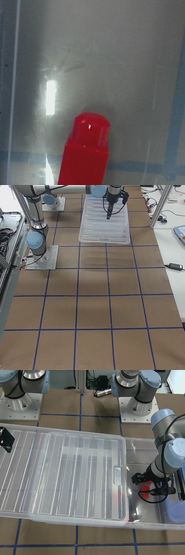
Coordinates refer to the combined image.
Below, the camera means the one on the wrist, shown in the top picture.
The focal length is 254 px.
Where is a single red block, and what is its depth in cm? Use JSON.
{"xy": [83, 159], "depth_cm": 17.4}
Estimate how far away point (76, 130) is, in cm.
17.8
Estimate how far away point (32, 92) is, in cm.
20.1
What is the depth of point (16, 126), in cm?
20.9
